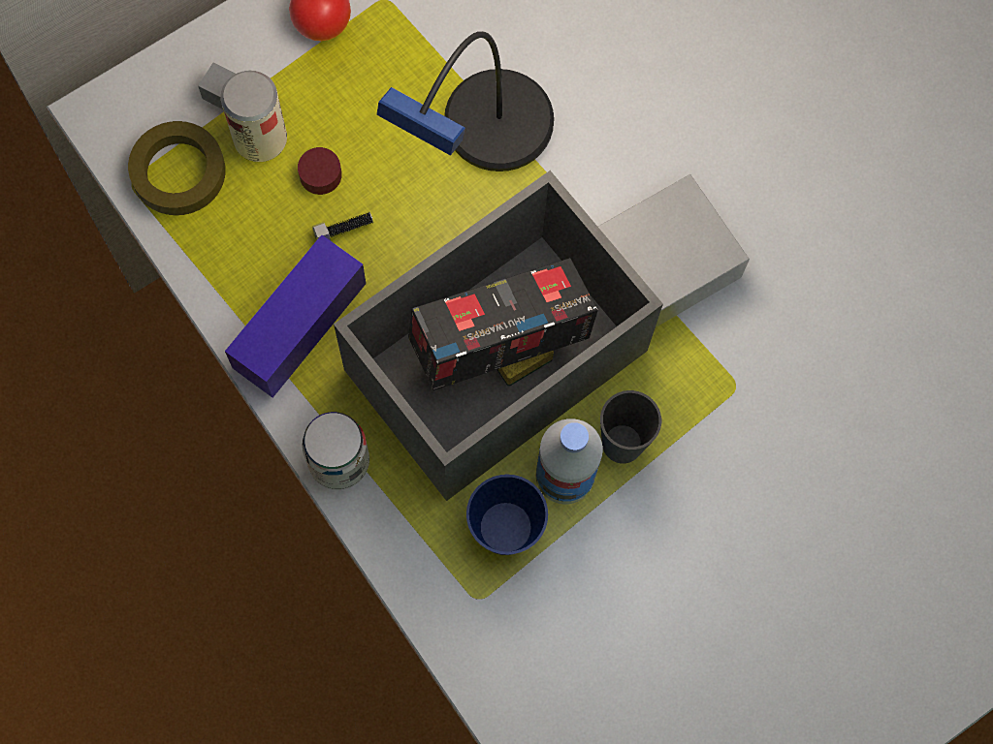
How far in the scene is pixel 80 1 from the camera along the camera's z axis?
2.099 m

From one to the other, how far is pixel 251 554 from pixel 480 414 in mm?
931

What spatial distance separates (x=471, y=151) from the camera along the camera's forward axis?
2.072m

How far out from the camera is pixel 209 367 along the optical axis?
2.892 meters

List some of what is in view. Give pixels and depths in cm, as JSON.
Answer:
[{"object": "bottle", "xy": [568, 461], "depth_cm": 182.7}, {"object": "box", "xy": [501, 324], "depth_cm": 186.1}]

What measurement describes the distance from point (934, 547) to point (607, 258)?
50.9cm

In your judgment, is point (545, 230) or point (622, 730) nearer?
point (622, 730)

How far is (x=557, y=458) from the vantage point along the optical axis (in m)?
1.832

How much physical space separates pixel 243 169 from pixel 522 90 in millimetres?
356

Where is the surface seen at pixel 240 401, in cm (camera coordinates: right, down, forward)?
(-43.5, 5.0, 287.6)

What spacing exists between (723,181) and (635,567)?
0.495m

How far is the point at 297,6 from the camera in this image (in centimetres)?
207.8

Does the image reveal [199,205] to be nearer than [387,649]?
Yes

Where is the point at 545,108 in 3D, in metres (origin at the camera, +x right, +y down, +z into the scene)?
(0.060, -0.326, 2.091)

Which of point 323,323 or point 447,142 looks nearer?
point 447,142

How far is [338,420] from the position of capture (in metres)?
1.888

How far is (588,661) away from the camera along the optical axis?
191.2 centimetres

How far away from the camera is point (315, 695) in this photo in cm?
273.4
